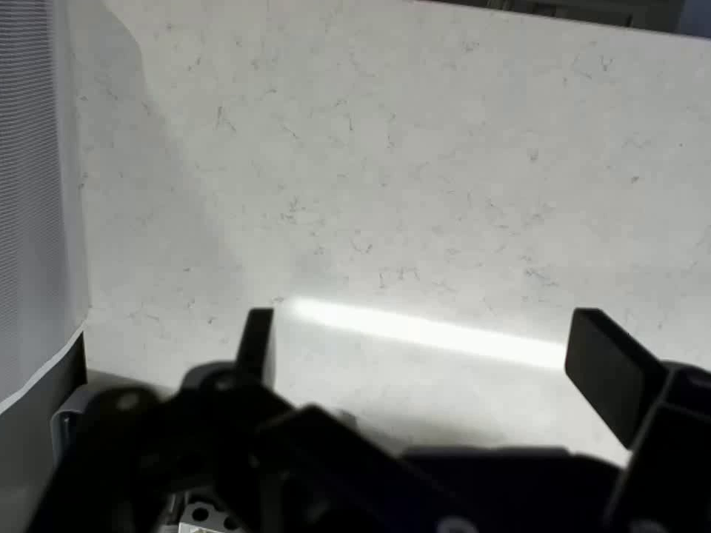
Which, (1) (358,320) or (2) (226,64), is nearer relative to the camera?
(2) (226,64)

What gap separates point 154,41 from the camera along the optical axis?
0.417 metres

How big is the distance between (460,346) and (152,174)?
31.3cm

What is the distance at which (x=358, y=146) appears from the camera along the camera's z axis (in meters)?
0.437

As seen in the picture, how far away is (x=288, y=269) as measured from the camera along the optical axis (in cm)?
48.6

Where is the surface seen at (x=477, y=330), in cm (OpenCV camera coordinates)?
(10.8, 5.7, 49.3)

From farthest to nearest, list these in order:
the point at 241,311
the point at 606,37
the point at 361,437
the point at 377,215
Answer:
the point at 241,311, the point at 377,215, the point at 606,37, the point at 361,437

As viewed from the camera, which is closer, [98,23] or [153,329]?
[98,23]

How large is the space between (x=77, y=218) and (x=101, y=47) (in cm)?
14.8

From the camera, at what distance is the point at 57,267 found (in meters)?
0.450

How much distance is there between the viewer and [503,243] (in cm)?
45.9

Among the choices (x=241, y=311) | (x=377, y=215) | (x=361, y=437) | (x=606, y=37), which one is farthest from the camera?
(x=241, y=311)

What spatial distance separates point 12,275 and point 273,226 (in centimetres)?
20.6

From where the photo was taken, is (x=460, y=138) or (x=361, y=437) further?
(x=460, y=138)

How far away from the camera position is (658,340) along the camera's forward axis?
479mm

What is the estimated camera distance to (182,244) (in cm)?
48.6

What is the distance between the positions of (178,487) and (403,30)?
0.367m

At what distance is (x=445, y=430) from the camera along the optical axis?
1.772 ft

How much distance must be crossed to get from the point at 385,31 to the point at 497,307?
0.245 m

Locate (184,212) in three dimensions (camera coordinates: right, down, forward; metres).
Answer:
(-0.152, -0.048, 0.473)

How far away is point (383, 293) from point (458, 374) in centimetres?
10.7

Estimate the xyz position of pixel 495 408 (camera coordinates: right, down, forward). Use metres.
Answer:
(0.131, 0.134, 0.523)

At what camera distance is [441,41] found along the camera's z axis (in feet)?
1.316
